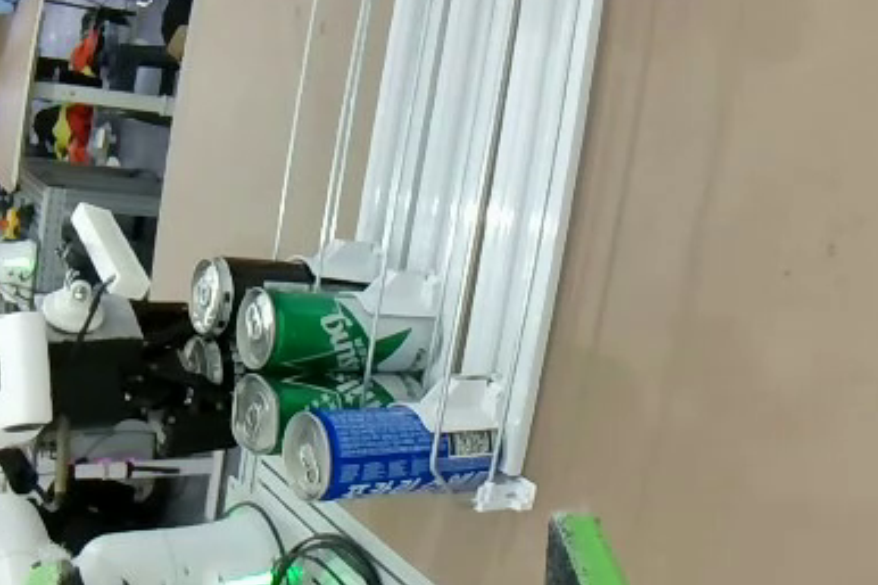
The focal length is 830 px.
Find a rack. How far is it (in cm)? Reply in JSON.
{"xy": [478, 67], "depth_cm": 55.2}
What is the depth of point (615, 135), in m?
0.462
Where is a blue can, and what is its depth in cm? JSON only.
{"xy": [342, 454], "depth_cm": 44.6}
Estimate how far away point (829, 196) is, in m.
0.353
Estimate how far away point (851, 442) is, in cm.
34.1
